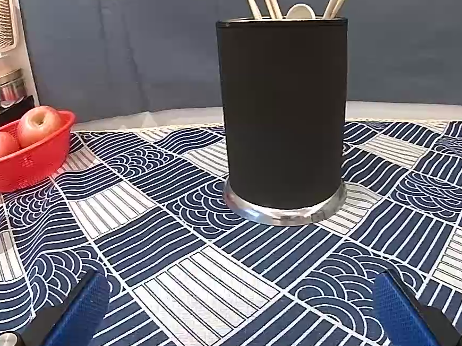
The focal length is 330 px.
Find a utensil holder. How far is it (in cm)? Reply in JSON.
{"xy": [283, 112], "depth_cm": 22.9}
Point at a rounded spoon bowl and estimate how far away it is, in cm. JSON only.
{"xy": [300, 11], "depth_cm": 26.4}
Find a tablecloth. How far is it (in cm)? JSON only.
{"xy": [187, 297], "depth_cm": 20.7}
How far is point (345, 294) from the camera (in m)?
0.20
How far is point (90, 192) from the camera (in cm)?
33.6
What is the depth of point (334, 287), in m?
0.20
